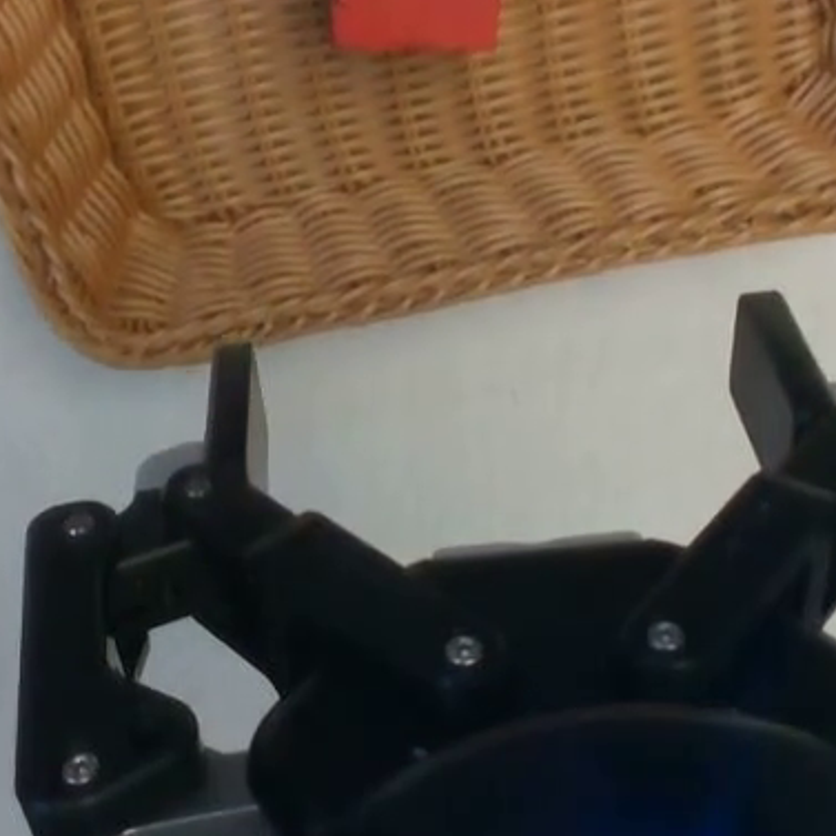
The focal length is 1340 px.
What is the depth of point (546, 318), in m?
0.510
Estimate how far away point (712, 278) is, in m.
0.502
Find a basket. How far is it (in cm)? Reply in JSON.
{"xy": [211, 178], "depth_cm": 46.7}
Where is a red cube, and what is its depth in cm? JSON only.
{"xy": [380, 14], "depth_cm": 39.3}
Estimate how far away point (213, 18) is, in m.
0.443
